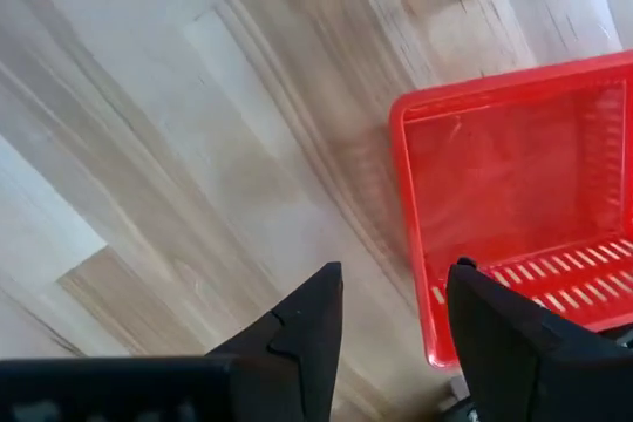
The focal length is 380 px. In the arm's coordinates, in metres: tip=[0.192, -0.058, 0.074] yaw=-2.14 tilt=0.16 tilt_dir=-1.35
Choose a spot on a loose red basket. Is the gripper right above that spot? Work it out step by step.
Loose red basket: at (542, 201)
Going straight down, the gripper lands at: (359, 206)
Error right in the image: about 0.103 m
Error up in the image: about -0.001 m
Image right, in the arm's axes = (cos(yaw), sin(yaw)) = (cos(-2.14), sin(-2.14)) = (-0.539, -0.842)
Image up, in the arm's axes = (-sin(yaw), cos(yaw)) = (0.842, -0.539)
Move = error right * image right + error up * image up = 0.103 * (-0.539, -0.842) + (-0.001) * (0.842, -0.539) = (-0.056, -0.086) m
Goal = tip + move = (0.192, -0.058) + (-0.056, -0.086) = (0.136, -0.144) m
Distance to move = sqrt((-0.056)^2 + (-0.086)^2) = 0.103 m
Lined up (within 0.02 m)? 0.103 >= 0.02, so no
